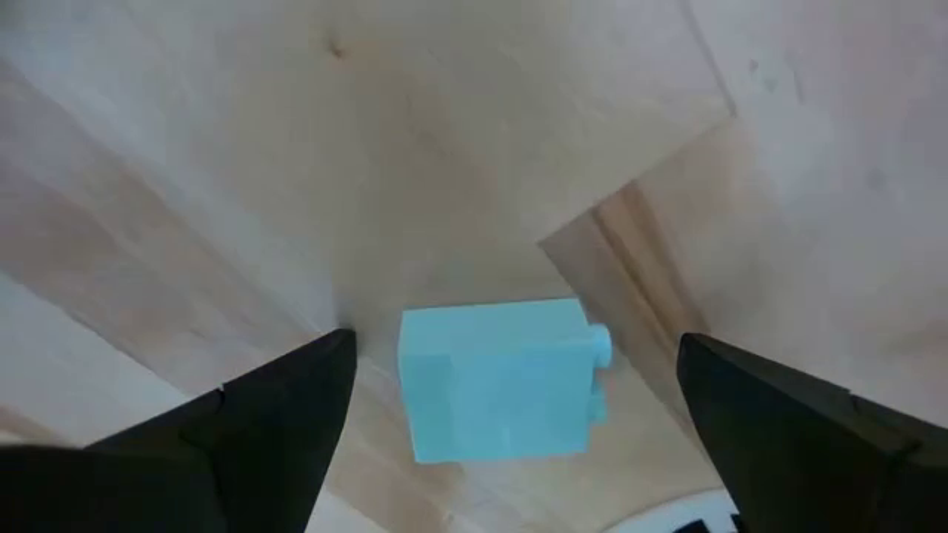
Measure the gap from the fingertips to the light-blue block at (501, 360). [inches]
Roughly 0.6 in.
